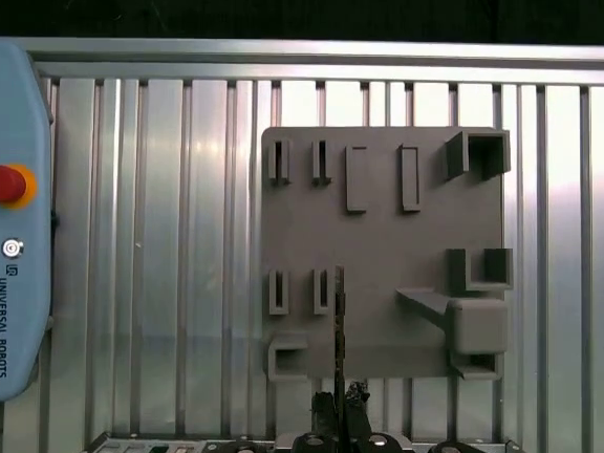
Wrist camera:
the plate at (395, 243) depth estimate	35.5 centimeters
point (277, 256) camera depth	35.5 centimeters
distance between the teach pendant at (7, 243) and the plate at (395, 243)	31.4 centimeters
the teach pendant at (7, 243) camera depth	33.0 centimeters
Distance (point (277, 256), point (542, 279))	23.3 centimeters
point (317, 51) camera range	37.0 centimeters
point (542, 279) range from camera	35.7 centimeters
